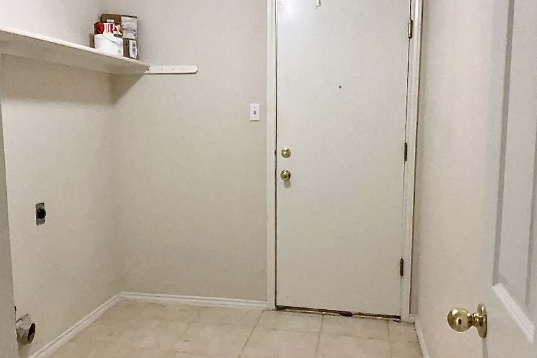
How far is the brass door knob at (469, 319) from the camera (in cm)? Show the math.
Edges: (446, 321), (487, 321)
Real size ≈ 8.0 cm
Apparent size = 487 - 446 = 41 px
Focal length ≈ 490 px
Depth = focal length × real size / apparent size = 490 × 8.0 / 41 = 95.6 cm
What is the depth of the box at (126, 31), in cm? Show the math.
Edges: (123, 14), (123, 55)
Real size ≈ 26.8 cm
Apparent size = 55 - 14 = 41 px
Depth = focal length × real size / apparent size = 490 × 26.8 / 41 = 320.3 cm
